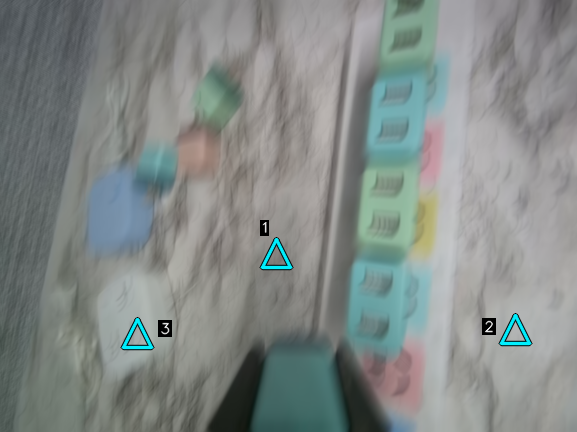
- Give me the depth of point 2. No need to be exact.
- ~14 cm
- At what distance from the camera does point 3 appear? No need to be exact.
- ~26 cm
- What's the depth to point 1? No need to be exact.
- ~23 cm
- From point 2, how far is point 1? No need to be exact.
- ~17 cm
